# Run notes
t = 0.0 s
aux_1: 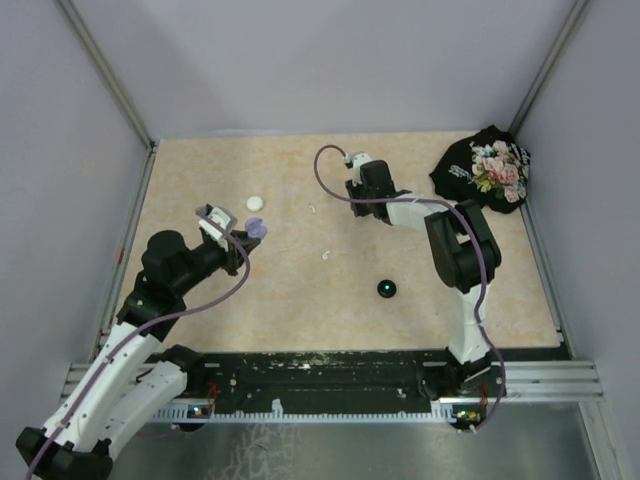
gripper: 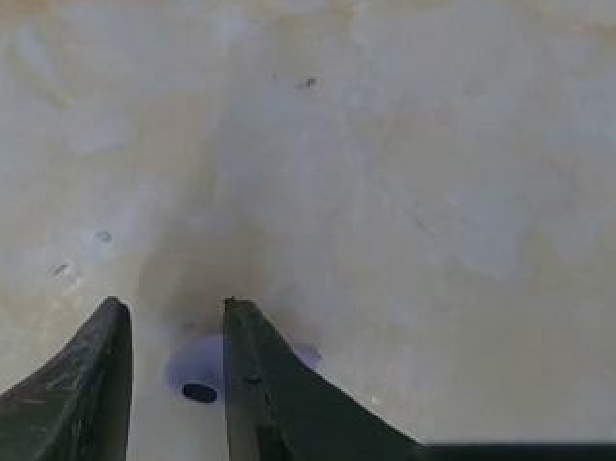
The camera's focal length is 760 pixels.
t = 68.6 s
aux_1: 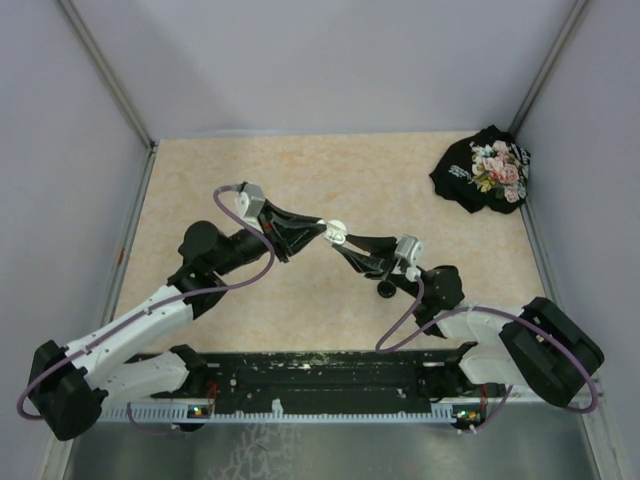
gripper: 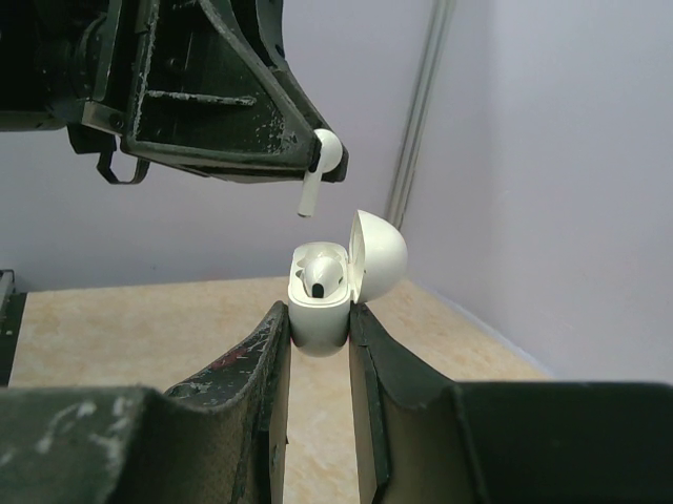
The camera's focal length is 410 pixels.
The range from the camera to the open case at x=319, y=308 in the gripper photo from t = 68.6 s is 13 cm.
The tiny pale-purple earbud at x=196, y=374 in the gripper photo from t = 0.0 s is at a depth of 16 cm.
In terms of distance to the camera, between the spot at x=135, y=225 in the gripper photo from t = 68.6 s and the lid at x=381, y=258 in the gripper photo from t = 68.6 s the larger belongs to the spot at x=135, y=225 in the gripper photo from t = 68.6 s.
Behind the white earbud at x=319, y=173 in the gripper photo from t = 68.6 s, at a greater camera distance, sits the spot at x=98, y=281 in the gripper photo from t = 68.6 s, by 58 cm.
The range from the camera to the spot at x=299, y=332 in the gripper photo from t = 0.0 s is 17 cm.
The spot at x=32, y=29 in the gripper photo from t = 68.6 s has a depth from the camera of 23 cm.
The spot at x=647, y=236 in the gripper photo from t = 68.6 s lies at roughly 55 cm from the camera.
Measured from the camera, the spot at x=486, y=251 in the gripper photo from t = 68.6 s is 78 cm away.
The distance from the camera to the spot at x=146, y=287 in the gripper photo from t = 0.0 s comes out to 16 cm.
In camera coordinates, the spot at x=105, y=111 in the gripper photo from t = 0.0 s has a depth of 16 cm.
